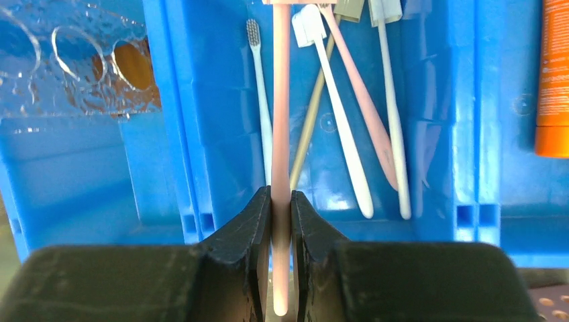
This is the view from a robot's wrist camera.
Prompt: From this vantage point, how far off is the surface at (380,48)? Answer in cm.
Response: 23.5 centimeters

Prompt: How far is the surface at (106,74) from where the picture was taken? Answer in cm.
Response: 19.6 centimeters

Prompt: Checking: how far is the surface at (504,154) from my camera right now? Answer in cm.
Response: 23.5 centimeters

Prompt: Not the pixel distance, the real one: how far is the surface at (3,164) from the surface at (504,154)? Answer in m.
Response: 0.377 meters

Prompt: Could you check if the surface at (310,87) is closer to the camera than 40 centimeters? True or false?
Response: true

